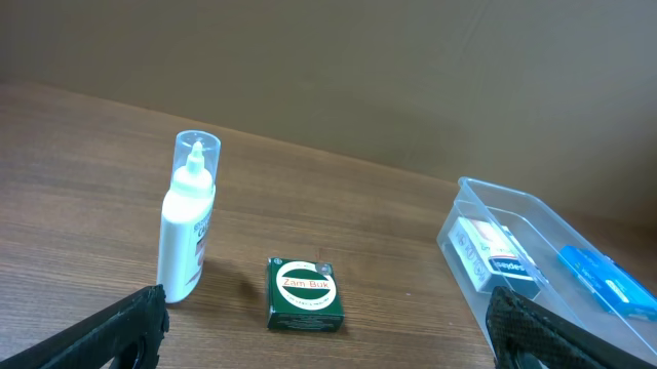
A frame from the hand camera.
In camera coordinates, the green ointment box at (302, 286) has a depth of 29cm.
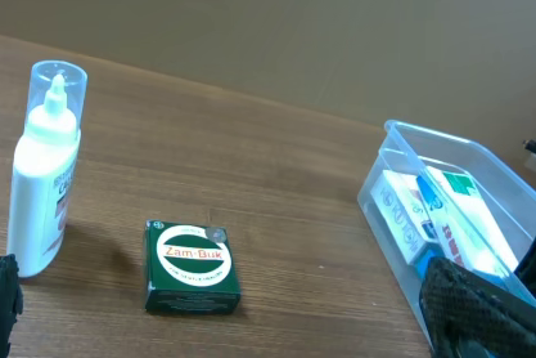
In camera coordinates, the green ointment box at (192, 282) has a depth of 28cm.
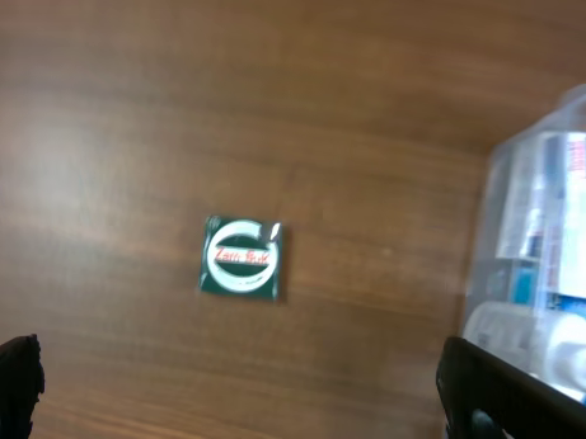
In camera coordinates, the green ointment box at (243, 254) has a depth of 33cm.
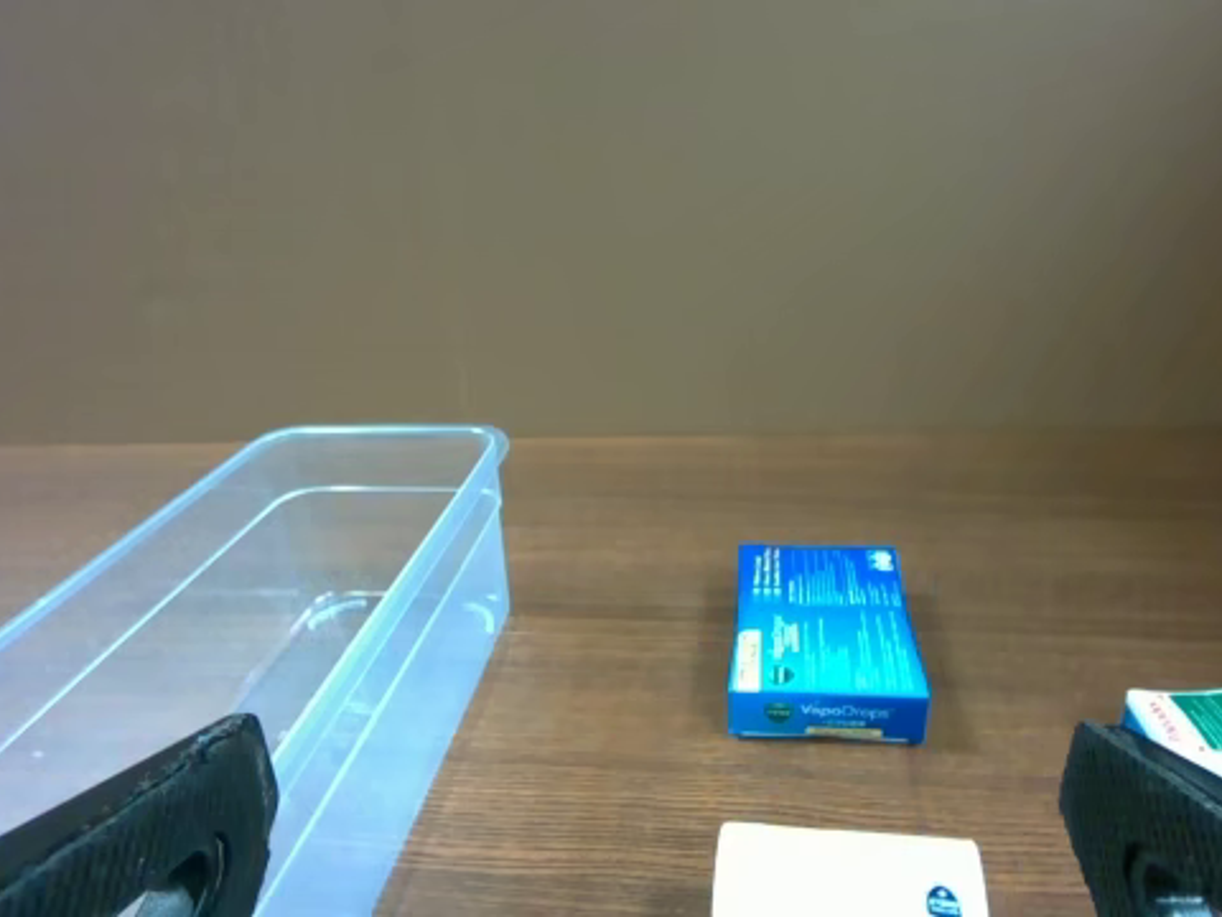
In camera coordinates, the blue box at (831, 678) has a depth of 34cm.
